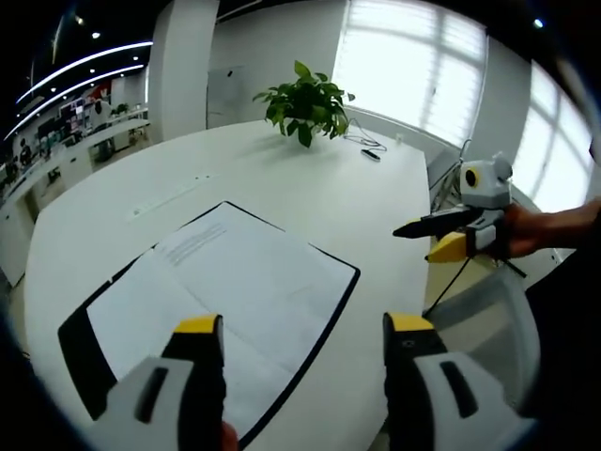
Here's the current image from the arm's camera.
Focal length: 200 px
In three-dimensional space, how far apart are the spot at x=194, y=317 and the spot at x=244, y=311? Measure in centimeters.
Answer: Approximately 6.8 cm.
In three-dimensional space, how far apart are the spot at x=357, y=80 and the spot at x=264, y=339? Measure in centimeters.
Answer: Approximately 255.8 cm.
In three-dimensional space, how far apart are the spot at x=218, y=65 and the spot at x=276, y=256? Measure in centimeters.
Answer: Approximately 367.2 cm.
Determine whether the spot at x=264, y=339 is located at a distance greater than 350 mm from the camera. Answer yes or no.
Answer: No
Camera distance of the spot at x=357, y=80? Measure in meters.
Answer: I'd estimate 1.821 m.
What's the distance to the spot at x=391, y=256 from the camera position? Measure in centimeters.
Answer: About 35.8 cm.
